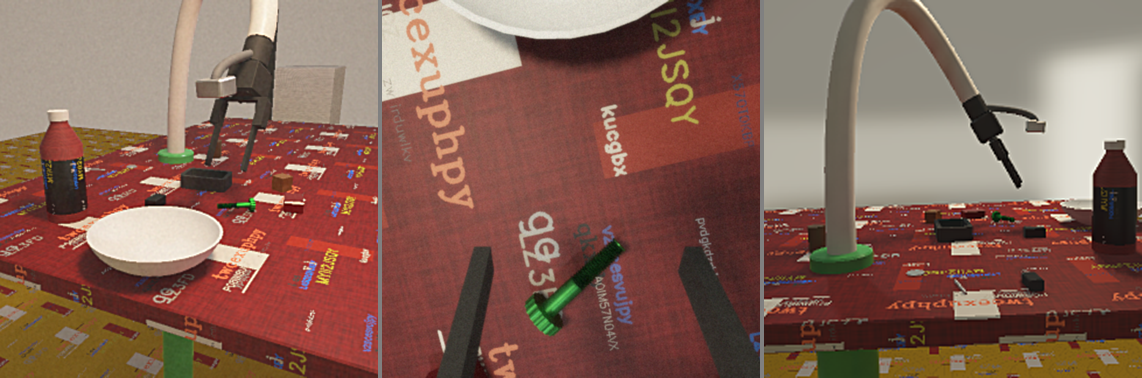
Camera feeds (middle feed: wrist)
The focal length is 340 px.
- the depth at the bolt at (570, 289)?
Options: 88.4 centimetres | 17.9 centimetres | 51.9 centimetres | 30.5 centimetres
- 17.9 centimetres
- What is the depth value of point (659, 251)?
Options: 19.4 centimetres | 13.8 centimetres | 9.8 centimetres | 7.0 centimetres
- 19.4 centimetres
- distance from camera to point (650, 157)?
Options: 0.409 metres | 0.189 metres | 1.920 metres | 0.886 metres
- 0.189 metres
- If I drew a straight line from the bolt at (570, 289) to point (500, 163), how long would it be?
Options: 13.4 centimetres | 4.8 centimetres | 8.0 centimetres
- 8.0 centimetres
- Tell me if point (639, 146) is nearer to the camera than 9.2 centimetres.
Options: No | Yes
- No
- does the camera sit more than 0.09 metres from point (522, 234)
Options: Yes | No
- Yes
